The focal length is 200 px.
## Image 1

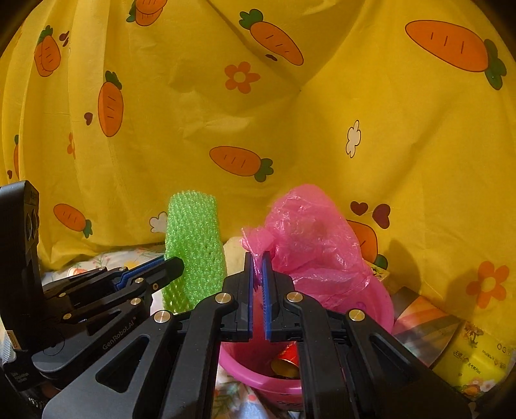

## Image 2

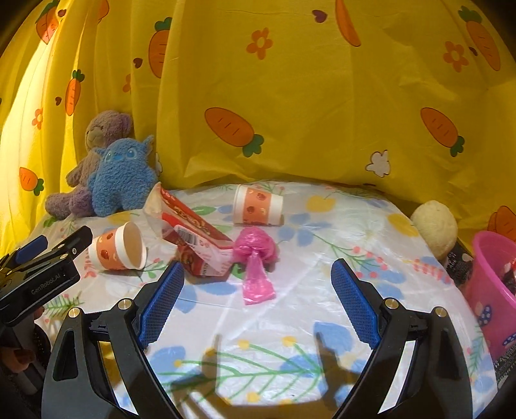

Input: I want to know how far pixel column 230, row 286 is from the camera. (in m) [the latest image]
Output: 0.24
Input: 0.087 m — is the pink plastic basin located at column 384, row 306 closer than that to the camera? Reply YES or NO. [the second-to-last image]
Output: NO.
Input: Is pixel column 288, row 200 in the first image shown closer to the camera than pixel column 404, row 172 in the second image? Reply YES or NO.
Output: YES.
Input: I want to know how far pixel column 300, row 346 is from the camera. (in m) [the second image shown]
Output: 0.16
